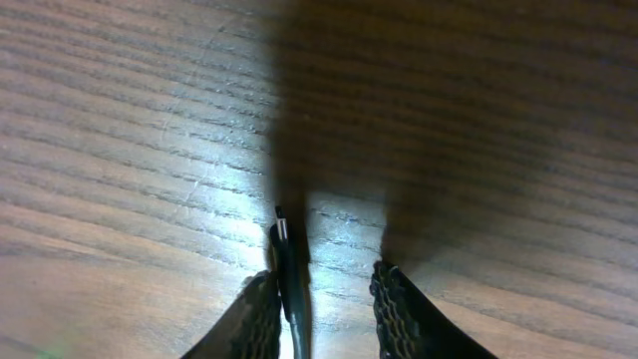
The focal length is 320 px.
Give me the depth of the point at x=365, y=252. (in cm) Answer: 9.2
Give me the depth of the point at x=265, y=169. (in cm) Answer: 8.3
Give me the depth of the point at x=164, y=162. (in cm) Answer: 8.5
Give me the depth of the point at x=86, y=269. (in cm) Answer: 10.8
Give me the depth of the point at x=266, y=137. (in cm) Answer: 7.8
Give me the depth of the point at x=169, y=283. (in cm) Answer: 10.7
